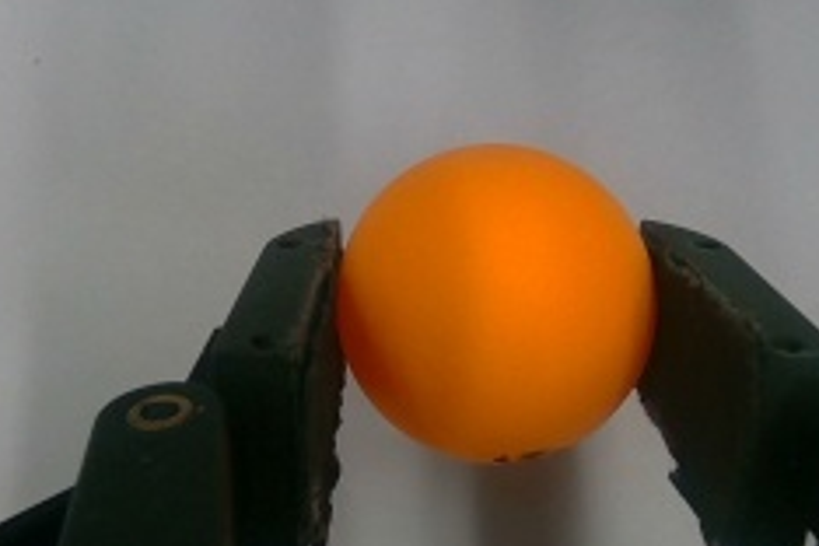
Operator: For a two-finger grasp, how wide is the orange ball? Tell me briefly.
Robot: Something like 34 mm.
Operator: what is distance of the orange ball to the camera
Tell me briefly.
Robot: 72 mm or so.
